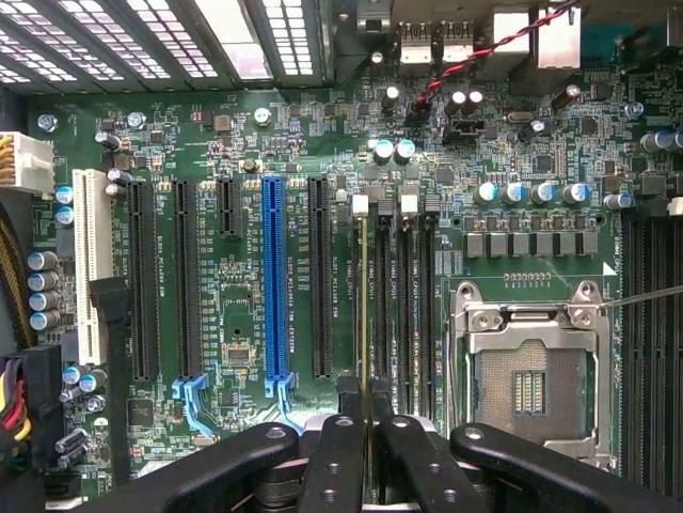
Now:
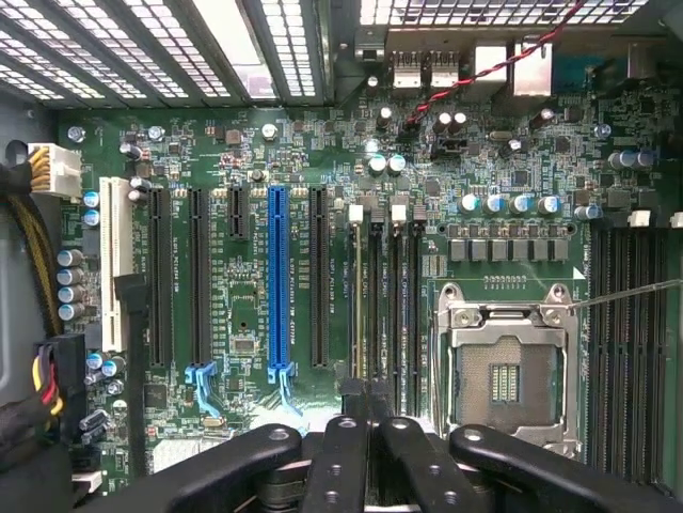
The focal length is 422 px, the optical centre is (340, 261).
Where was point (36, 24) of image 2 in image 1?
out of view
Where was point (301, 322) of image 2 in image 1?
[301, 328]
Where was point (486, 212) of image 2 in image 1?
[505, 202]
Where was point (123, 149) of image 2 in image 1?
[98, 137]
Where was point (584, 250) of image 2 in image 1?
[615, 243]
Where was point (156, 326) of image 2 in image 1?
[139, 335]
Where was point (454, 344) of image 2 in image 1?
[472, 350]
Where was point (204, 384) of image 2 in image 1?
[193, 399]
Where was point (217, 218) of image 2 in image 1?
[206, 214]
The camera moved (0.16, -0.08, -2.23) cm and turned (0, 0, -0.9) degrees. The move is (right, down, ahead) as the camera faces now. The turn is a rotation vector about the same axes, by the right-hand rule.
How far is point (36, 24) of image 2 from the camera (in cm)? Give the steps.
In image 1: out of view, so can't triangulate
Depth by eye ≈ 13.6 cm
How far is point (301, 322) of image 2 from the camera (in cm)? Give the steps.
In image 1: (301, 328)
Lens distortion: small
Corrected for the turn = (301, 328) rotated by (0, 0, 0.9) degrees = (300, 327)
Disparity in y = 327 − 322 = 5 px, too small to triangulate
Depth by eye ≈ 21.8 cm
